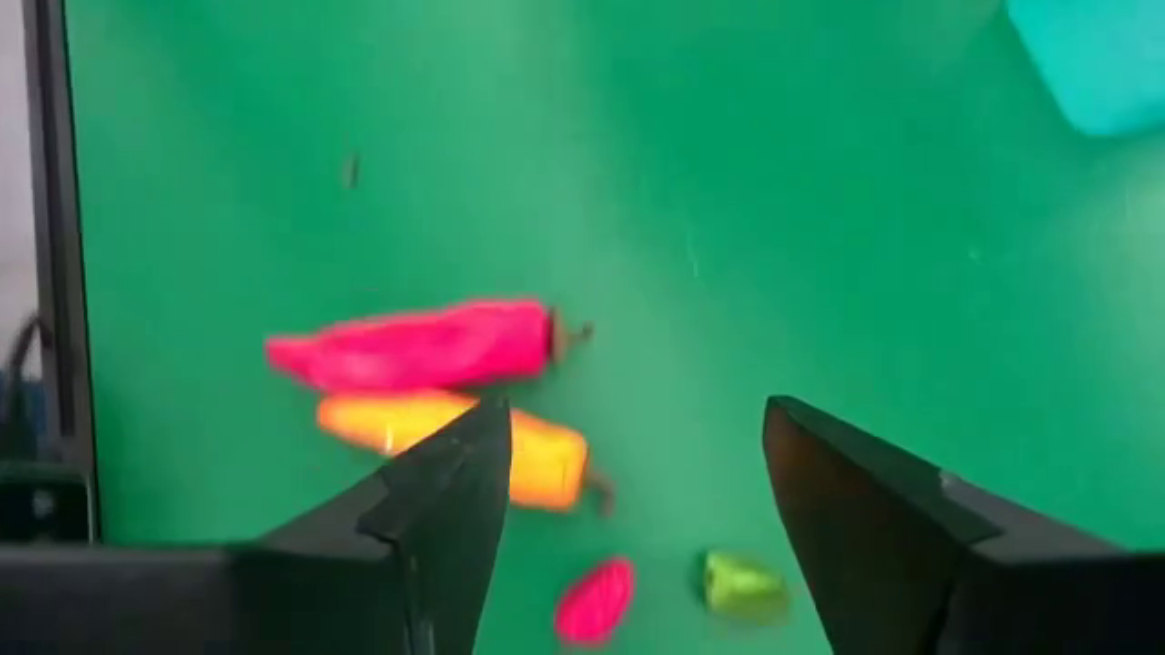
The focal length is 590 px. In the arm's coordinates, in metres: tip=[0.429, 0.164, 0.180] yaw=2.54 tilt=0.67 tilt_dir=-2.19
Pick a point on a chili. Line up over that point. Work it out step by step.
Chili: at (419, 346)
Where the gripper would land: (597, 480)
Gap right in the image ≈ -0.081 m
Gap up in the image ≈ 0.057 m
Image right, in the arm's axes = (cos(yaw), sin(yaw)) = (cos(2.54), sin(2.54)) = (-0.824, 0.566)
Image up, in the arm's axes = (-sin(yaw), cos(yaw)) = (-0.566, -0.824)
Move = gap right · image right + gap up · image up = -0.081 · (-0.824, 0.566) + 0.057 · (-0.566, -0.824) = (0.034, -0.093) m
Target = tip + move = (0.429, 0.164) + (0.034, -0.093) = (0.463, 0.071) m
Length of the move = √(0.034² + (-0.093)²) = 0.099 m
Lined up to begin with (within 0.02 m)? 0.099 ≥ 0.02, so no
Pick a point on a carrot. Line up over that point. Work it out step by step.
Carrot: at (547, 463)
Where the gripper would land: (597, 480)
Gap right in the image ≈ -0.023 m
Gap up in the image ≈ 0.006 m
Image right, in the arm's axes = (cos(yaw), sin(yaw)) = (cos(2.54), sin(2.54)) = (-0.824, 0.566)
Image up, in the arm's axes = (-sin(yaw), cos(yaw)) = (-0.566, -0.824)
Move = gap right · image right + gap up · image up = -0.023 · (-0.824, 0.566) + 0.006 · (-0.566, -0.824) = (0.016, -0.018) m
Target = tip + move = (0.429, 0.164) + (0.016, -0.018) = (0.445, 0.146) m
Length of the move = √(0.016² + (-0.018)²) = 0.024 m
Lined up to begin with (within 0.02 m)? 0.024 ≥ 0.02, so no
